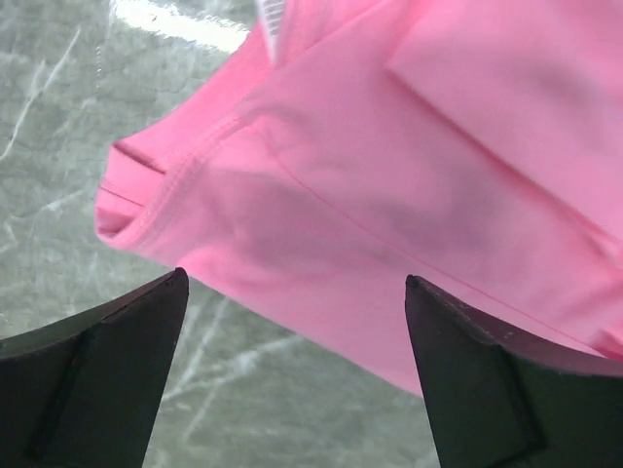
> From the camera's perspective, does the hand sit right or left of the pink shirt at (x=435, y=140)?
Left.
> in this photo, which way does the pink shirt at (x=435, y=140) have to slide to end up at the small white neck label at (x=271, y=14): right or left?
Left.
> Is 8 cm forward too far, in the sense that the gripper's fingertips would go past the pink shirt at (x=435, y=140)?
Yes.
